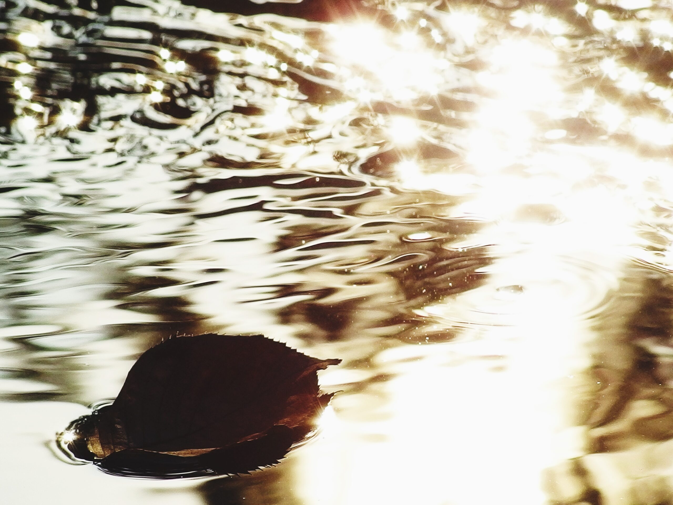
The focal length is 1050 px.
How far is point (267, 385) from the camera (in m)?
0.251
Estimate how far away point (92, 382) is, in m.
0.287
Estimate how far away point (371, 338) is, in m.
0.316
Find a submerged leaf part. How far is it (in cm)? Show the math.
Location: (204, 409)
Opposite edges: (61, 445), (340, 360)
Span in pixels = √((340 - 61)² + (445 - 360)²) = 292 px
True span ≈ 7.0 cm
Distance = focal length · true span / span in pixels = 1050 · 7.0 / 292 = 25.2 cm
